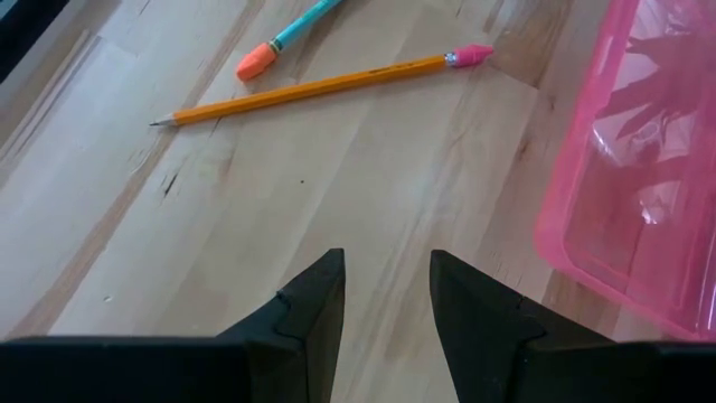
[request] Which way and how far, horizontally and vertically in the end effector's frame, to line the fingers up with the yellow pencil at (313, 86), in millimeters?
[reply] left 37 millimeters, up 48 millimeters
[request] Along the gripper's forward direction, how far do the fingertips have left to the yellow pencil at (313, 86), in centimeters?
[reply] 11.5 centimeters
